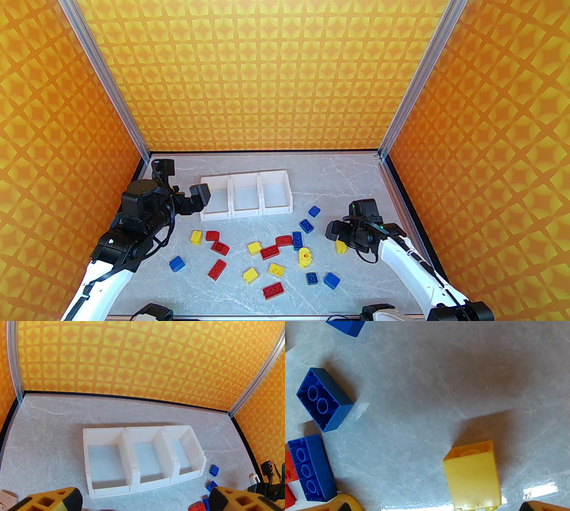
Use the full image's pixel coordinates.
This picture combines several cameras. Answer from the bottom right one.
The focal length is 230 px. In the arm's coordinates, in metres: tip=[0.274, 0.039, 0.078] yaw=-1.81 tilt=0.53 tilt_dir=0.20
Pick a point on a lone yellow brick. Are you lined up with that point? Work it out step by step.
Lone yellow brick: pixel (473, 475)
Where the gripper would land: (451, 477)
Gap right in the picture ≈ 0.013 m
Gap up in the picture ≈ 0.002 m
Picture right, in the arm's axes = (cos(yaw), sin(yaw)) = (cos(-1.81), sin(-1.81)) = (-0.237, -0.972)
Picture up, in the arm's axes = (-sin(yaw), cos(yaw)) = (0.972, -0.237)
Move = gap right · picture right + gap up · picture up = 0.013 · (-0.237, -0.972) + 0.002 · (0.972, -0.237) = (-0.001, -0.013) m
New position = tip + move = (0.274, 0.039) + (-0.001, -0.013) = (0.273, 0.026) m
Length of the move = √((-0.001)² + (-0.013)²) = 0.013 m
Lined up (within 0.02 m)? 0.013 < 0.02, so yes
